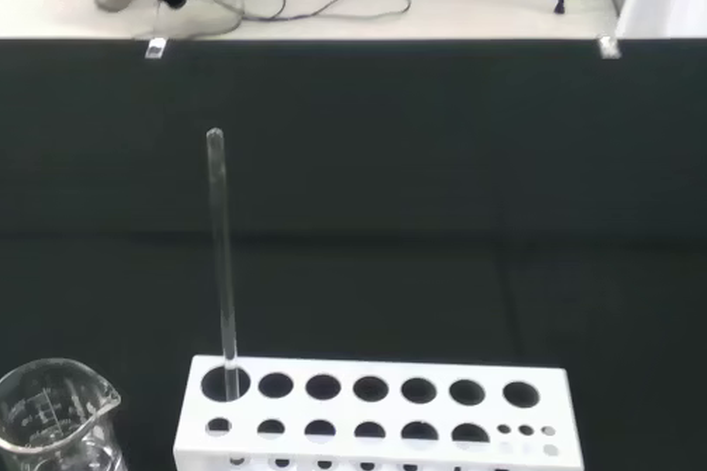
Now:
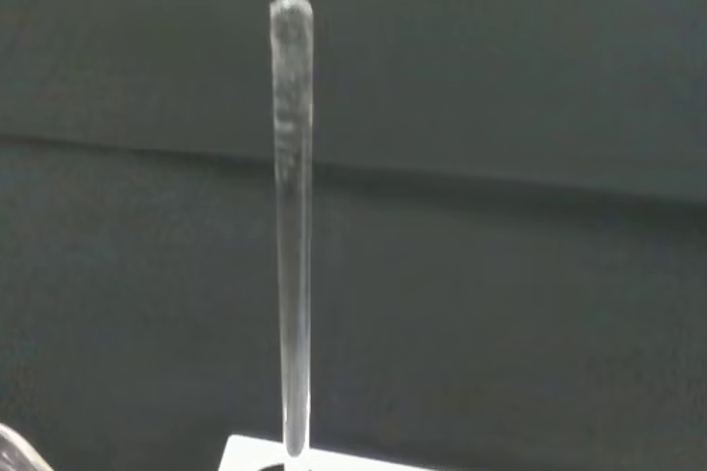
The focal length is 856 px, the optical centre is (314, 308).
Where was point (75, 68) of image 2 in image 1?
[51, 187]
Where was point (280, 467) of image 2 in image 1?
[222, 367]
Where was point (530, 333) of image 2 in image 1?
[363, 316]
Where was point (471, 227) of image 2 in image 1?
[323, 261]
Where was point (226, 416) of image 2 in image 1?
[183, 380]
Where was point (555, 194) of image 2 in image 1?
[373, 238]
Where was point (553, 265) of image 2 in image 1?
[374, 277]
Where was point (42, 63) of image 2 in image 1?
[28, 186]
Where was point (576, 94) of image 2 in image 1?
[383, 179]
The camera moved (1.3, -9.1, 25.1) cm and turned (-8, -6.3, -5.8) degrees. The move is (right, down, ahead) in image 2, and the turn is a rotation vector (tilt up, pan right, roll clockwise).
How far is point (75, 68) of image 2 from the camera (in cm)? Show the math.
Match in image 1: (51, 187)
Lens distortion: small
Corrected for the turn = (51, 187) rotated by (8, 6.3, 5.8) degrees = (164, 45)
Shift in x = 164 - 75 = 89 px
Pixels from centre = 164 - 314 = -150 px
Depth = (focal length · move right - pixels from centre · move ahead) / shift = (856 · 1.3 - (-150) · 25.1) / 89 = (1112.8 - (-3765)) / 89 = 4877.8 / 89 = 54.8 cm
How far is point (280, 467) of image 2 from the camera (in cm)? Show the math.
Match in image 1: (222, 367)
Lens distortion: small
Corrected for the turn = (222, 367) rotated by (8, 6.3, 5.8) degrees = (317, 243)
Shift in y = 243 - 467 = -224 px
Pixels from centre = 243 - 308 = -65 px
Depth = (focal length · move down - pixels from centre · move ahead) / shift = (856 · (-9.1) - (-65) · 25.1) / (-224) = (-7789.6 - (-1631.5)) / (-224) = -6158.1 / (-224) = 27.5 cm
